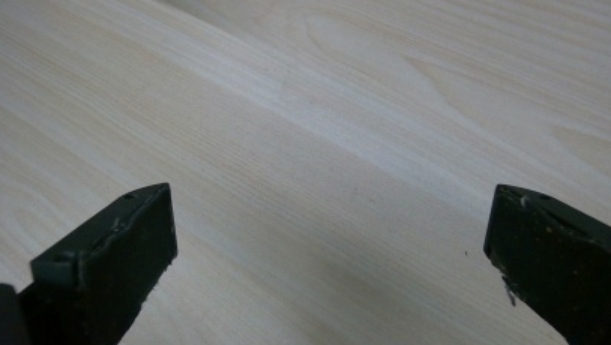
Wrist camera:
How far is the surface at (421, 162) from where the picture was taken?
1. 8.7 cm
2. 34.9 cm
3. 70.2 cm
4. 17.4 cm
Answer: 4
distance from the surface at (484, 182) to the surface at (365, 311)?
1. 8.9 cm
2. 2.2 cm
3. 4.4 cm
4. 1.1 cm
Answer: 1
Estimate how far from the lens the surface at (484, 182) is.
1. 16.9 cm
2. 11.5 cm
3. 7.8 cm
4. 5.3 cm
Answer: 1
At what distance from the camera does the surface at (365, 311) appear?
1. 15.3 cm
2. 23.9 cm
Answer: 1
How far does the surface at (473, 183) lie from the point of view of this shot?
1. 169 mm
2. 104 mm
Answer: 1
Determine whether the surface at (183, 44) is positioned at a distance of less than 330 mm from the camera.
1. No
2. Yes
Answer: 2
